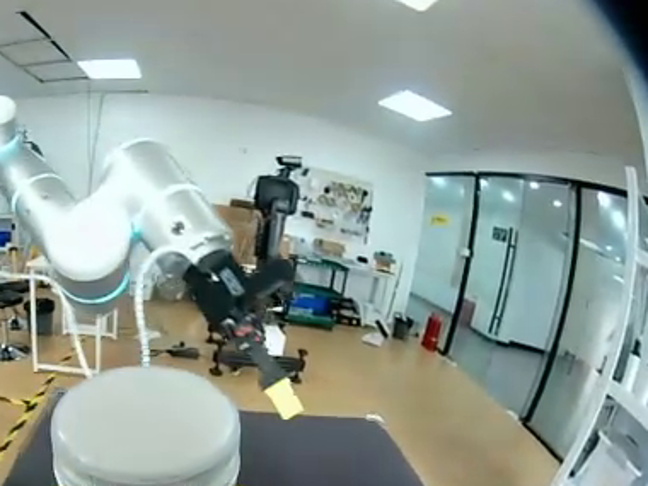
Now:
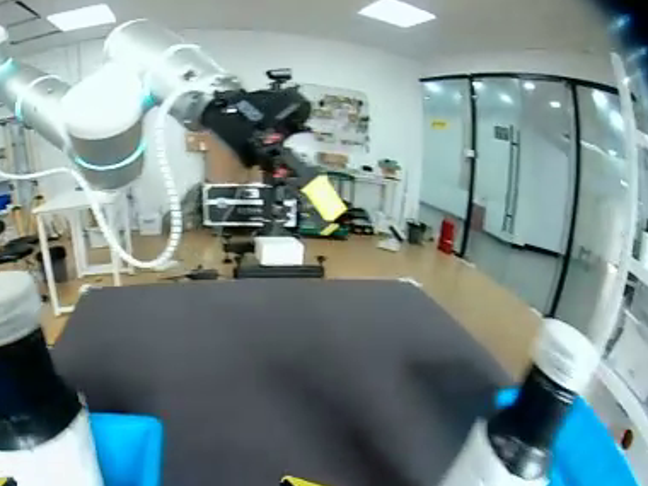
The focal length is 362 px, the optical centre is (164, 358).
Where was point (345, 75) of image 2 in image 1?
[354, 164]
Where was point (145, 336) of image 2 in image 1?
hidden
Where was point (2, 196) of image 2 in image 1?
[3, 233]
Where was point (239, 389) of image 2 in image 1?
out of view
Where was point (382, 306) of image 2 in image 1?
[339, 450]
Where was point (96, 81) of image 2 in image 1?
[88, 210]
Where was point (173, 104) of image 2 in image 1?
[158, 257]
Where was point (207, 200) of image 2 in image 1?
hidden
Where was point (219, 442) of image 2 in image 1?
out of view
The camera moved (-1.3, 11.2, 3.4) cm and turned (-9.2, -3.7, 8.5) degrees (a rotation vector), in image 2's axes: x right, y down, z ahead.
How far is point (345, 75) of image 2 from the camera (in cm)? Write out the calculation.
Match in image 1: (354, 164)
Lens distortion: too large to triangulate
Depth ≈ 301.8 cm
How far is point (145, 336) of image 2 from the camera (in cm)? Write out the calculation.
Match in image 1: hidden, so can't triangulate
Depth ≈ 50.3 cm
